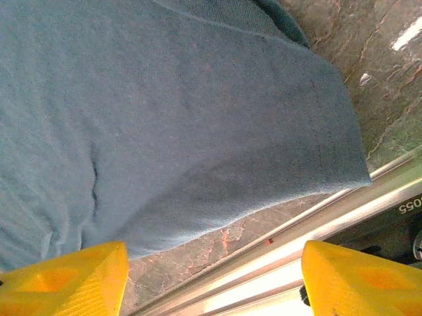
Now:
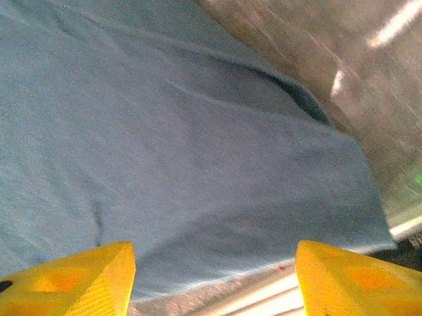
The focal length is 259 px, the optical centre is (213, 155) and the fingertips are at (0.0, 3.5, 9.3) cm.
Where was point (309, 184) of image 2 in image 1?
[292, 124]
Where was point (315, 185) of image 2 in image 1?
[297, 124]
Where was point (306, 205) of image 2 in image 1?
[289, 148]
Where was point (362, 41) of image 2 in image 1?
out of view
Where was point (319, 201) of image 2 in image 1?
[301, 142]
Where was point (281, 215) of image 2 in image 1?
[265, 161]
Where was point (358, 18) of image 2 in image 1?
out of view
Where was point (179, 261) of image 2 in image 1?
[168, 214]
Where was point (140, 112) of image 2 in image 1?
[132, 44]
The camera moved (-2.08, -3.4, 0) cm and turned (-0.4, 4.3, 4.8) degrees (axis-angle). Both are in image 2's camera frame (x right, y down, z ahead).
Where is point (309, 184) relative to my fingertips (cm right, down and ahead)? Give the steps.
Same point in image 1: (292, 124)
Lens distortion: small
Without the rotation = (292, 124) rotated by (0.4, -4.3, -4.8) degrees = (268, 117)
Parallax in y = 117 - 184 = -67 px
Pixels from centre = 117 - 155 = -38 px
Depth = (focal length · move down - pixels from centre · move ahead) / parallax = (259 · (-3.4) - (-38) · 0) / (-67) = (-880.6 - 0) / (-67) = -880.6 / (-67) = 13.1 cm
Right of the camera = (x - centre x) · depth / focal length = (309 - 213) · 13.1 / 259 = 4.9 cm
Down from the camera = (y - centre y) · depth / focal length = (184 - 155) · 13.1 / 259 = 1.5 cm
From the fingertips = (right, down, depth) - fingertips = (4.9, 1.5, 13.1) - (0.0, 3.5, 9.3) = (4.9, -2.0, 3.8) cm
If I closed now, would that point be between the fingertips? no
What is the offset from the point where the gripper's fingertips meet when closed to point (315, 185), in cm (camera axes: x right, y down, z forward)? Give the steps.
Same point in image 1: (297, 124)
Lens distortion: small
Without the rotation = (297, 124) rotated by (0.4, -4.3, -4.8) degrees = (273, 117)
Parallax in y = 117 - 185 = -68 px
Pixels from centre = 117 - 155 = -38 px
Depth = (focal length · move down - pixels from centre · move ahead) / parallax = (259 · (-3.4) - (-38) · 0) / (-68) = (-880.6 - 0) / (-68) = -880.6 / (-68) = 13.0 cm
Right of the camera = (x - centre x) · depth / focal length = (315 - 213) · 13.0 / 259 = 5.1 cm
Down from the camera = (y - centre y) · depth / focal length = (185 - 155) · 13.0 / 259 = 1.5 cm
From the fingertips = (right, down, depth) - fingertips = (5.1, 1.5, 13.0) - (0.0, 3.5, 9.3) = (5.1, -2.0, 3.7) cm
If I closed now, would that point be between the fingertips? no
